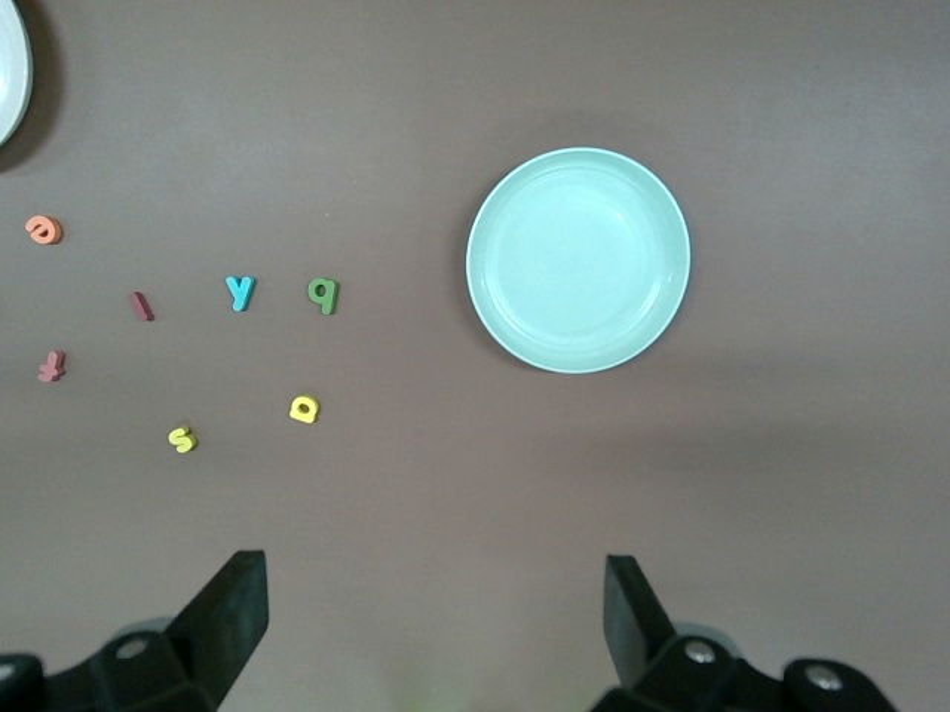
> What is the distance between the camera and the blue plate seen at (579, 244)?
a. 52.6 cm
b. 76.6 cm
a
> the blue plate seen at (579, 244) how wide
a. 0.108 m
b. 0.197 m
b
